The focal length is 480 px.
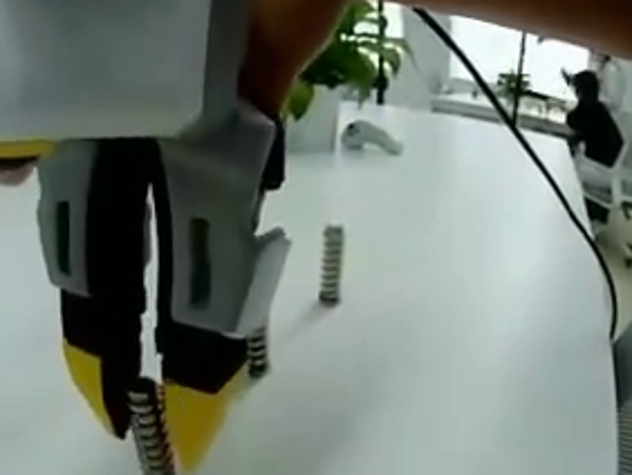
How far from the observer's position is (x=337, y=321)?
31.4 cm

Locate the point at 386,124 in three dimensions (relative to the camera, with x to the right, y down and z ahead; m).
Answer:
(0.199, -0.322, 1.303)

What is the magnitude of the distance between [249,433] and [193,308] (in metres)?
0.103

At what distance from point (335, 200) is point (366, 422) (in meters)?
0.379

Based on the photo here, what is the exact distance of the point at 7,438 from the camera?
7.37 inches

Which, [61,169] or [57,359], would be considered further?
[57,359]

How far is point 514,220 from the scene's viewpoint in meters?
0.562

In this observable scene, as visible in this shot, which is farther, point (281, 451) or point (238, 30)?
point (281, 451)

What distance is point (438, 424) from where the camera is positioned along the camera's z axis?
0.223m

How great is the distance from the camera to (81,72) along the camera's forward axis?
2.82 inches

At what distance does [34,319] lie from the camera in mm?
296

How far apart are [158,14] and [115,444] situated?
19.3cm

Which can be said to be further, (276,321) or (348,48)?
(348,48)

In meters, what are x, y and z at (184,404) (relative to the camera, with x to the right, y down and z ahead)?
(-0.044, 0.055, 0.147)

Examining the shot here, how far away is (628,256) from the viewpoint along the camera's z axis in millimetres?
2935

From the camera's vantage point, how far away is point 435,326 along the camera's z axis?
31.3cm

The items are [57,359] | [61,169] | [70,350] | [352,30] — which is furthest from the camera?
[352,30]

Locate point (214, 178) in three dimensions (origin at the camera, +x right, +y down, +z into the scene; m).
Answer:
(-0.027, -0.016, 0.124)

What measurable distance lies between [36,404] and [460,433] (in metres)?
0.227

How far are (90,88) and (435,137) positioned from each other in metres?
1.168

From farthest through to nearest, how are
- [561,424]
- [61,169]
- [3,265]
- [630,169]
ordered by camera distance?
[630,169] > [3,265] > [561,424] > [61,169]

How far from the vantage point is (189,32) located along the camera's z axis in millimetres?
86

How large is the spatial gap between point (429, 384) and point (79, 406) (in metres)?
0.194
